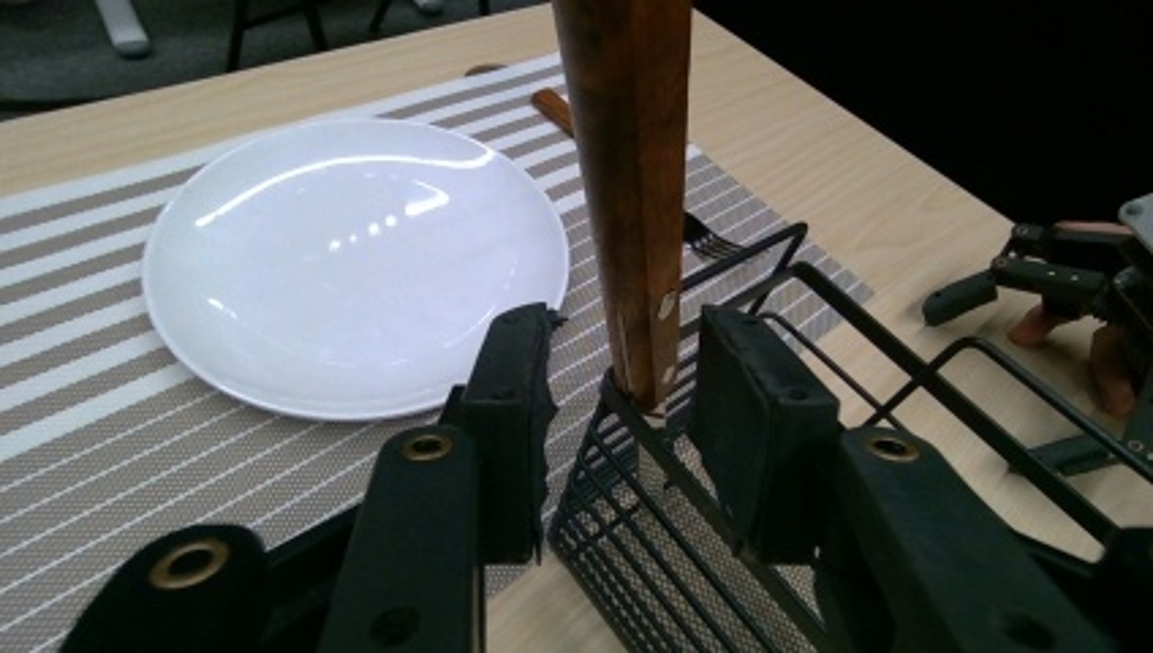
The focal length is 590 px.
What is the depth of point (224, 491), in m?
0.23
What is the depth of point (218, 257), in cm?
28.9
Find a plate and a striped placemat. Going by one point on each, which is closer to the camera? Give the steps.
Plate: at (346, 246), depth ≈ 31.1 cm
Striped placemat: at (142, 455), depth ≈ 23.5 cm
Compare the depths: 23.5 < 31.1
Closer: striped placemat
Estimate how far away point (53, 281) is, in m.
0.27
